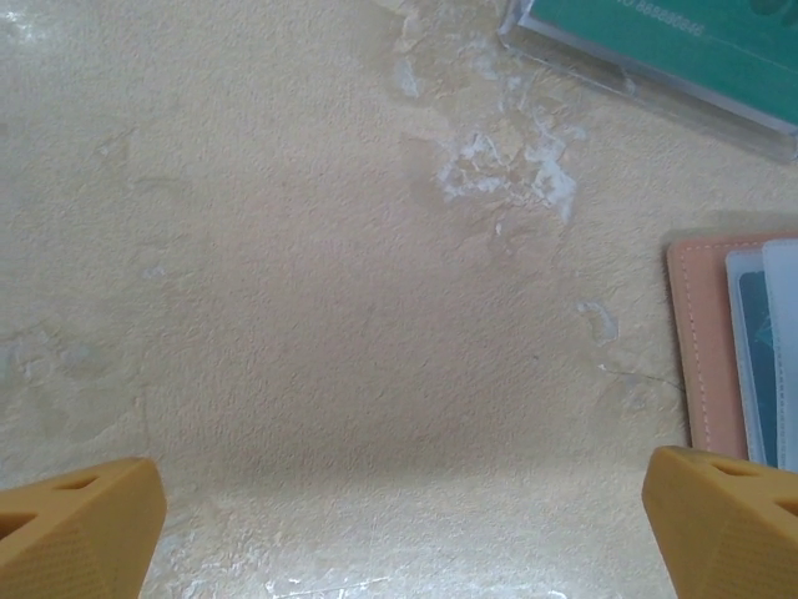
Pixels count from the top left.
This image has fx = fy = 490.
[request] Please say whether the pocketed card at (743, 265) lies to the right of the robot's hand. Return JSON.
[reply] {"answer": true}
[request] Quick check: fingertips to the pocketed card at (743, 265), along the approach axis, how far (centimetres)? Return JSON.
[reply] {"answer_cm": 6.7}
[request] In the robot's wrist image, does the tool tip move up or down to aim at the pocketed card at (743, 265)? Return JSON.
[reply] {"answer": "up"}
